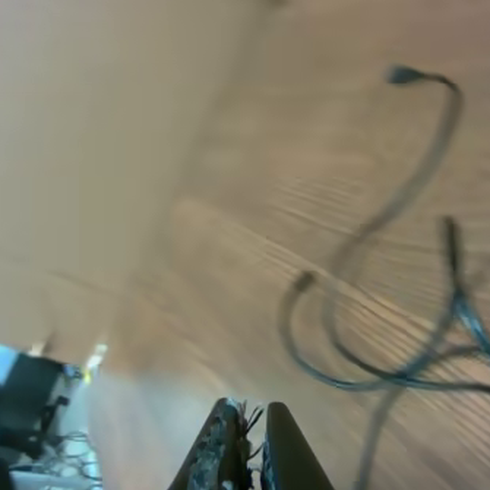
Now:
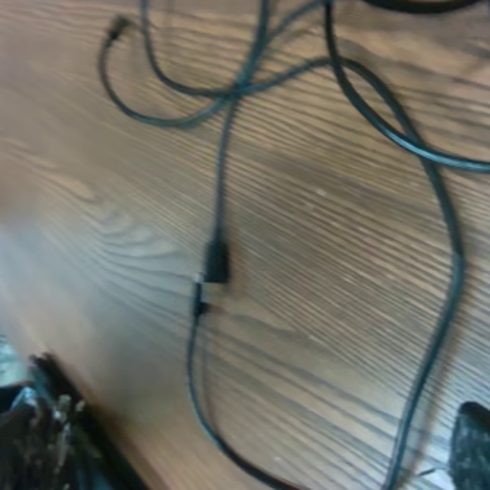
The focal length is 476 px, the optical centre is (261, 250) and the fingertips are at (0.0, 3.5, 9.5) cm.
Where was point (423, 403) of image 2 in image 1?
out of view
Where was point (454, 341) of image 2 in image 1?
out of view
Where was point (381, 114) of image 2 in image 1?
out of view
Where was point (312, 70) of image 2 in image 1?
[479, 393]
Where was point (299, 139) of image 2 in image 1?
[455, 448]
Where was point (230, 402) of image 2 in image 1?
out of view
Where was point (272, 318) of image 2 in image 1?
out of view
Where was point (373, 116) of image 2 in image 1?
out of view
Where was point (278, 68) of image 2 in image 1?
[446, 376]
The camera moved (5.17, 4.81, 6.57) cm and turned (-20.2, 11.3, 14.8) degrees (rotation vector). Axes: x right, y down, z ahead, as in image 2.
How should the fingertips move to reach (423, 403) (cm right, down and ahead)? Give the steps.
In image 1: out of view, so can't triangulate
Depth: about 22.2 cm
Right of the camera = (x - centre x) * depth / focal length = (423 - 261) * 22.2 / 476 = 7.6 cm
Down from the camera = (y - centre y) * depth / focal length = (403 - 250) * 22.2 / 476 = 7.1 cm
Offset = (right, down, depth) - fingertips = (7.6, 7.1, 22.2) - (0.0, 3.5, 9.5) = (7.6, 3.6, 12.7) cm
If I closed now, would that point be between the fingertips? no
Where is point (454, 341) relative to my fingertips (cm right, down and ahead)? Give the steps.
In image 1: out of view, so can't triangulate
Depth: about 21.1 cm
Right of the camera = (x - centre x) * depth / focal length = (454 - 261) * 21.1 / 476 = 8.6 cm
Down from the camera = (y - centre y) * depth / focal length = (341 - 250) * 21.1 / 476 = 4.0 cm
Offset = (right, down, depth) - fingertips = (8.6, 4.0, 21.1) - (0.0, 3.5, 9.5) = (8.6, 0.5, 11.6) cm
If I closed now, would that point be between the fingertips? no
